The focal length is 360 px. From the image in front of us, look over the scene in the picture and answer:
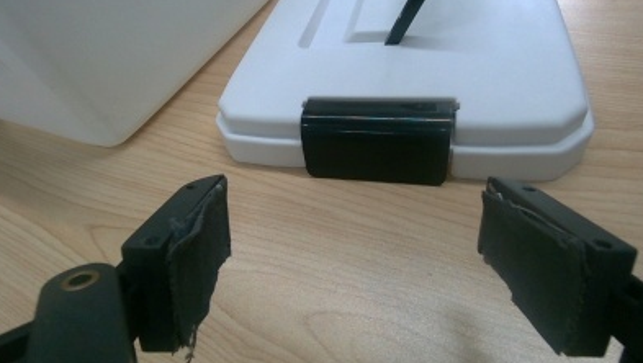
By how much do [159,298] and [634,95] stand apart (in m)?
0.225

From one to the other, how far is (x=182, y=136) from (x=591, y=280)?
21.2 cm

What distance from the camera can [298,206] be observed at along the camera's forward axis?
17.1 centimetres

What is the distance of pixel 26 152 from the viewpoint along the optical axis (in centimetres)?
24.1

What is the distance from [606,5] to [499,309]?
0.727 ft

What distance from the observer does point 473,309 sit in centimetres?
12.8

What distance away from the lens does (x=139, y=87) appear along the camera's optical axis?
0.715ft

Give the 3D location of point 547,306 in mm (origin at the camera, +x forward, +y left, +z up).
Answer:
(72, -46, -25)

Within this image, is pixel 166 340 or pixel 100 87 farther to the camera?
pixel 100 87

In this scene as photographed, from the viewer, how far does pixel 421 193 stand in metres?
0.163

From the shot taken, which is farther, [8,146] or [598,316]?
[8,146]

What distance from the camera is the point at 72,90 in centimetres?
18.6

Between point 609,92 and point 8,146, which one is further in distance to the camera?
point 8,146

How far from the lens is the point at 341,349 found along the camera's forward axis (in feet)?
0.423

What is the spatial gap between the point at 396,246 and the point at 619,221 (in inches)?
3.43

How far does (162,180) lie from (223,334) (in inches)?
3.90

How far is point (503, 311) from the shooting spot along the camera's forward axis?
0.126m

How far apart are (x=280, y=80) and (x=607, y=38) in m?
0.192

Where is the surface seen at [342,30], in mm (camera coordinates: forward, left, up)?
(218, -13, 94)

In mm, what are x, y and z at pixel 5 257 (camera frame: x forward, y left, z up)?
(186, 165, -40)

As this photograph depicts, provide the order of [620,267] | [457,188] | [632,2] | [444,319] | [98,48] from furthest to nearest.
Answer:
[632,2], [98,48], [457,188], [444,319], [620,267]

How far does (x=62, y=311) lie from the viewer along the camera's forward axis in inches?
2.20

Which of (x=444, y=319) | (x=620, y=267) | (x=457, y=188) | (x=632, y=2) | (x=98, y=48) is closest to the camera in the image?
(x=620, y=267)
